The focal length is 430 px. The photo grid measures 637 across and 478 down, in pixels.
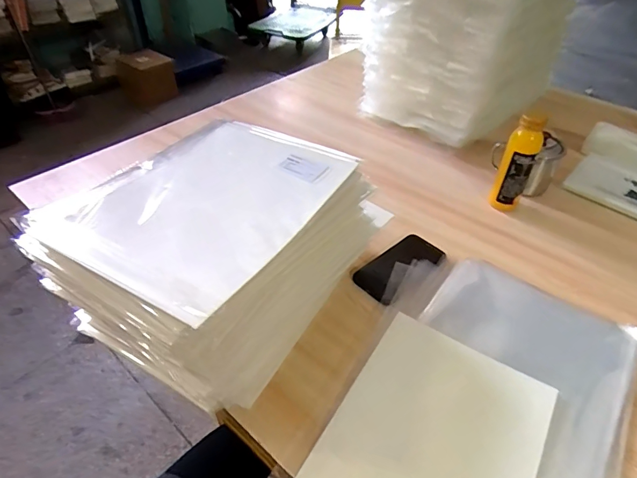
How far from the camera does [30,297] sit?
1.53 meters

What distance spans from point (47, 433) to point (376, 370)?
3.808ft

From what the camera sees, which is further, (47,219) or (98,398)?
(98,398)

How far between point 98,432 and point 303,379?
100.2 cm

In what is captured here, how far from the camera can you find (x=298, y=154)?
54.7 cm

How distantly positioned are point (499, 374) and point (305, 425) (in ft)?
0.79

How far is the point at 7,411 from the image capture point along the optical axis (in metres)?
1.24

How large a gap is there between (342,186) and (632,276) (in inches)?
18.67

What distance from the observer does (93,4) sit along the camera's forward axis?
1.82 metres

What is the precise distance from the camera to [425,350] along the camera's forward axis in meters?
0.53

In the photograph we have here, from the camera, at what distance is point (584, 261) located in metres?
0.66

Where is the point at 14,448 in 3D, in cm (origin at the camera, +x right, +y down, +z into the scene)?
(-84.6, 58.2, 118.4)

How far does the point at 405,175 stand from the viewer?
0.74 meters

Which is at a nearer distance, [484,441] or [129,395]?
[484,441]

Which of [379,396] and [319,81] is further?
[319,81]

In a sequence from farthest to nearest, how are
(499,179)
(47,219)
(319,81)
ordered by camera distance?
(319,81) > (499,179) > (47,219)

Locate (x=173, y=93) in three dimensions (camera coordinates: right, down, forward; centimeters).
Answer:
(-85.9, -86.3, 252.5)

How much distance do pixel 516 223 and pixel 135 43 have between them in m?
2.17

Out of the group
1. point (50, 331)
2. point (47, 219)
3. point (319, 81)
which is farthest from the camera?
point (50, 331)

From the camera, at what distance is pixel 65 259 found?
38.8cm

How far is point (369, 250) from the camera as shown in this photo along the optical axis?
25.97 inches

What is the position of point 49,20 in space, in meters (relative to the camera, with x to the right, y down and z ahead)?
(-1.175, -0.953, 1.856)

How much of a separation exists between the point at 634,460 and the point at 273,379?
0.40 metres
